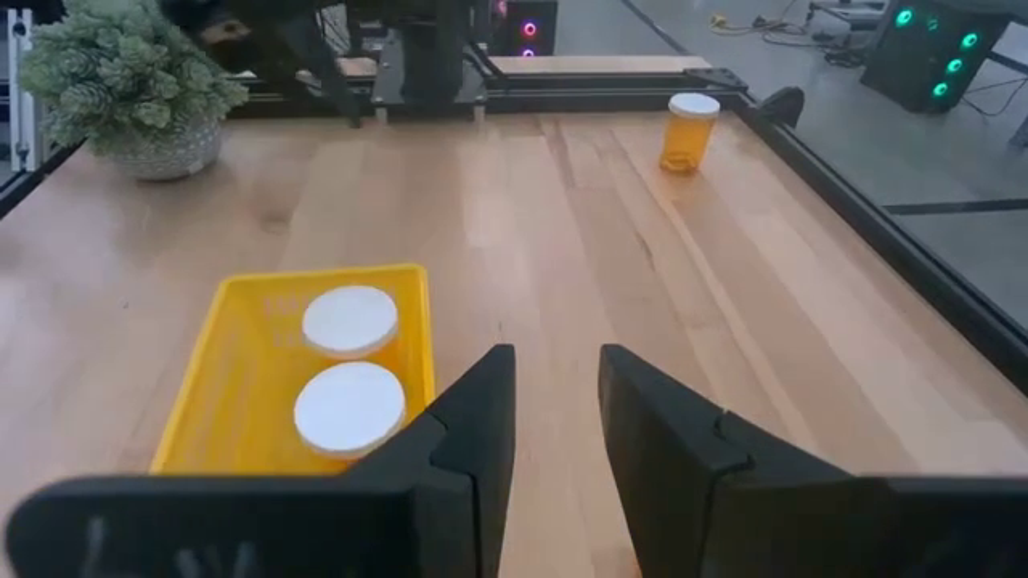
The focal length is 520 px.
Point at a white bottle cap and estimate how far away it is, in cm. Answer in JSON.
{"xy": [691, 105], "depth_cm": 47.7}
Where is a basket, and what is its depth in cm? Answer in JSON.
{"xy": [230, 431], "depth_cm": 26.7}
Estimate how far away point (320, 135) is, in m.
0.534
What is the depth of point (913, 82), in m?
2.860
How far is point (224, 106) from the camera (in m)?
0.434
